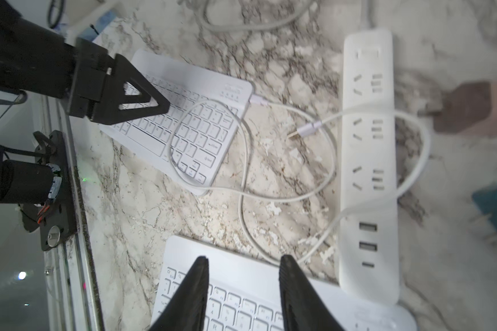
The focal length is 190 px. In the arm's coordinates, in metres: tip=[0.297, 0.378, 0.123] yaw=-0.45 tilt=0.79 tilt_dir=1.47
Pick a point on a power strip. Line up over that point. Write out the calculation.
Power strip: pixel (369, 154)
Spot straight below the gripper: (275, 240)
Offset right in the image: about 0.088 m
Offset up in the image: about 0.071 m
Image right, in the arm's axes = (cos(yaw), sin(yaw)) = (cos(-0.45), sin(-0.45)) = (0.900, -0.435)
Image up, in the arm's axes = (-sin(yaw), cos(yaw)) = (0.435, 0.900)
Move = offset right * image right + offset up * image up = 0.088 * (0.900, -0.435) + 0.071 * (0.435, 0.900) = (0.110, 0.026) m
Target = tip + move = (0.297, 0.378) + (0.110, 0.026) = (0.407, 0.404) m
Distance to move = sqrt(0.110^2 + 0.026^2) = 0.113 m
Already lined up (within 0.02 m)? 0.113 >= 0.02, so no
